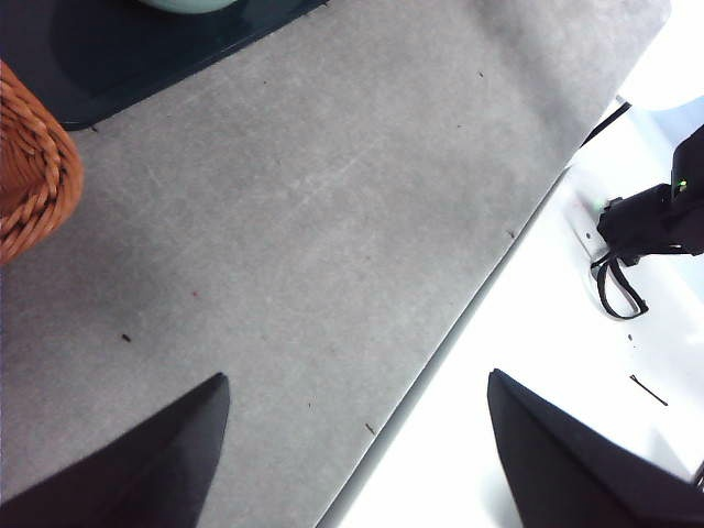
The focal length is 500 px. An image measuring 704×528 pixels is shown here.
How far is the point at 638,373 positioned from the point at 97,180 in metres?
0.48

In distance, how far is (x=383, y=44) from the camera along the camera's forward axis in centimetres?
42.8

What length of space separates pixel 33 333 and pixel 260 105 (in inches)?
7.89

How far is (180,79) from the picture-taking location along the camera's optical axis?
0.33m

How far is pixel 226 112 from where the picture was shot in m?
0.34

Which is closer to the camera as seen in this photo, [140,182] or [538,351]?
[140,182]

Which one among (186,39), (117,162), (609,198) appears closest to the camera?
(117,162)

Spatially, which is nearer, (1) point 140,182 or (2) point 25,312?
(2) point 25,312

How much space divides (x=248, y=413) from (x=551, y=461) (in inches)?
9.20

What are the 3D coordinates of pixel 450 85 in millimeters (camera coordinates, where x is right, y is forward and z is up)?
(82, 457, 164)

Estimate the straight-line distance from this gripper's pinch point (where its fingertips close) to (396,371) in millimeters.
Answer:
232

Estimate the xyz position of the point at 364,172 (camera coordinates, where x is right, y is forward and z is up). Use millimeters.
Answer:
(3, 382, 71)

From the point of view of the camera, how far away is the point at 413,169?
40.7cm

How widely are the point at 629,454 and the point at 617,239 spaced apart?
0.46 metres

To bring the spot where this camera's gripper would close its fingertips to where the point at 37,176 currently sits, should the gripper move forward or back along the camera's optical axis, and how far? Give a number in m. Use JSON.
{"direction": "forward", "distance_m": 0.097}

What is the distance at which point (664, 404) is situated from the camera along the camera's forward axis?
1.600 ft

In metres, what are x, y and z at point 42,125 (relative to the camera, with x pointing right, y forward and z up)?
(-0.138, 0.218, 0.060)

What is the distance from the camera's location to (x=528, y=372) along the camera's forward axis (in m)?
0.41

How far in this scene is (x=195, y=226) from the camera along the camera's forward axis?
12.06 inches

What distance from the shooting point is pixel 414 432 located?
34.2 centimetres

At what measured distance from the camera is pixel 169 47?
32.4 centimetres

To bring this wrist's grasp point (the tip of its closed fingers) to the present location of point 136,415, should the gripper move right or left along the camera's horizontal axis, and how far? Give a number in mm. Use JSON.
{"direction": "left", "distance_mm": 119}

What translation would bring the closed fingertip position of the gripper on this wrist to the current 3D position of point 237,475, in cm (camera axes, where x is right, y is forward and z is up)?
(-7.0, 15.8, -8.9)

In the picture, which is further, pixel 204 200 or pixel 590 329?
pixel 590 329

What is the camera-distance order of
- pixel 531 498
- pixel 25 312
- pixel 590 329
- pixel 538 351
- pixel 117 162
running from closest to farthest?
1. pixel 531 498
2. pixel 25 312
3. pixel 117 162
4. pixel 538 351
5. pixel 590 329

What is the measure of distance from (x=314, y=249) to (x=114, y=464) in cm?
26.5

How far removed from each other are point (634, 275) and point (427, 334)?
0.909ft
